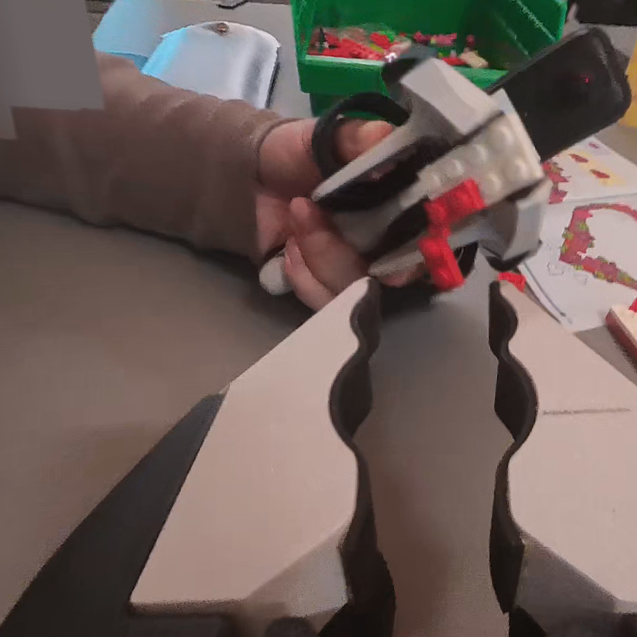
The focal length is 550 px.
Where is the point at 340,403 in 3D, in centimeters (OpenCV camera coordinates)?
(0.5, 1.5, 9.7)

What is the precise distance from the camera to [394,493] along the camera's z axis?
211 millimetres

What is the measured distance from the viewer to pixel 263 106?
47.6 centimetres

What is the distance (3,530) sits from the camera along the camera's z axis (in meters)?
0.213

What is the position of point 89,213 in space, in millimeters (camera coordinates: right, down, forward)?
(-122, -58, 346)

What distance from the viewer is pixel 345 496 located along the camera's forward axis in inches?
3.01

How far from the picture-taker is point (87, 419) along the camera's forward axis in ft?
0.811

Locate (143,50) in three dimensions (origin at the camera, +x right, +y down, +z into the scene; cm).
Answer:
(-15.9, -25.8, 59.0)

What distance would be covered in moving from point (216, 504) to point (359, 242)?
0.162 meters

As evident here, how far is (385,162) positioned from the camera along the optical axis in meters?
0.173

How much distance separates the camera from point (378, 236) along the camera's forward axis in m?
0.221

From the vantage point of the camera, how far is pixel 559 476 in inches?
2.87

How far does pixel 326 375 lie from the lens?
10.1 centimetres
